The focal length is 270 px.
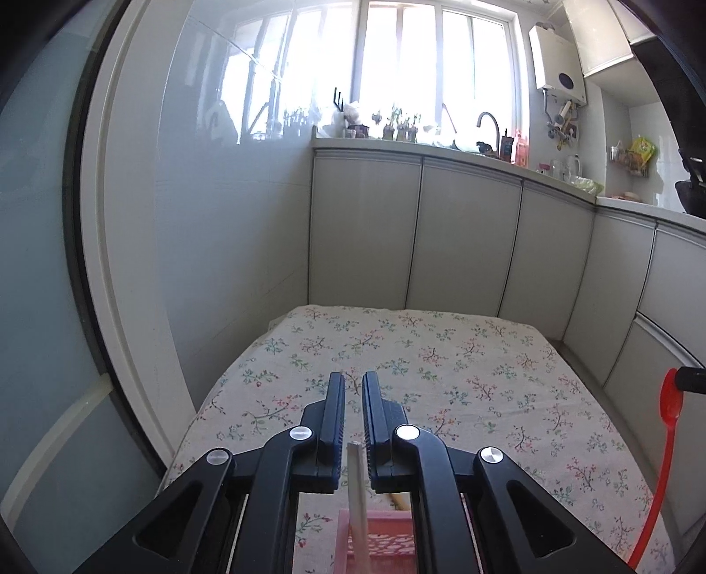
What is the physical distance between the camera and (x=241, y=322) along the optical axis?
60.7 centimetres

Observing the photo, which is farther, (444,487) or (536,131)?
(536,131)

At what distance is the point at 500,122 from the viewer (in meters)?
1.224

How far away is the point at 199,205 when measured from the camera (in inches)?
15.34

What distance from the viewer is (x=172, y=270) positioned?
0.357 metres

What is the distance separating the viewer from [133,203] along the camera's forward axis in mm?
145

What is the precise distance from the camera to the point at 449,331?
0.534 meters

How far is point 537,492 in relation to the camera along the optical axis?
43 millimetres

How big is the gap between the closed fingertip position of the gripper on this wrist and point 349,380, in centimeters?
26.8

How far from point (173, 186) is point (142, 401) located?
31.5 cm

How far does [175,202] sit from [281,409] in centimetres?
34.5

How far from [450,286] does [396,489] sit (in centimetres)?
103.9

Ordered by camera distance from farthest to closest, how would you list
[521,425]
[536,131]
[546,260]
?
[536,131] → [546,260] → [521,425]

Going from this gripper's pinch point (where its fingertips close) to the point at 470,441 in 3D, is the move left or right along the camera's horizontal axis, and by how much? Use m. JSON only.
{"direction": "right", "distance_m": 0.142}

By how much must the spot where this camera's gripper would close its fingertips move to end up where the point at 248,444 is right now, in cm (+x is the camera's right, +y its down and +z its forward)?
(-11.6, 11.3, 12.5)

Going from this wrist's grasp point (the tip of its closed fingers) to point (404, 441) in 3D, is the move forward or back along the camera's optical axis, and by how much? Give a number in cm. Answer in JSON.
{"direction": "back", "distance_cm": 6.1}

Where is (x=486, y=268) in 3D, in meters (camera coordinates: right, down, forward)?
(0.517, -0.163, 0.974)

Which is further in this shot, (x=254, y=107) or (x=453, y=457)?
(x=254, y=107)

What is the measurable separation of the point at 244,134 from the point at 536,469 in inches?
29.92

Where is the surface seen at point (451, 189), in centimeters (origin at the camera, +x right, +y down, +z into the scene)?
(35.5, -44.2, 88.1)

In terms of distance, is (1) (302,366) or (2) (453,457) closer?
(2) (453,457)

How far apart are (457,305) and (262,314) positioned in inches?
29.50

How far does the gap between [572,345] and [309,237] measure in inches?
50.05

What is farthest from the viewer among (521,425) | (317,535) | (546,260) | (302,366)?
(546,260)

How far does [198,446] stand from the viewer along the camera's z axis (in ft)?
0.745

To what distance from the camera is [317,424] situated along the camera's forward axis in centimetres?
8.2

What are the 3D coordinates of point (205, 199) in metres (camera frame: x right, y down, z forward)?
(-0.264, -0.196, 0.402)
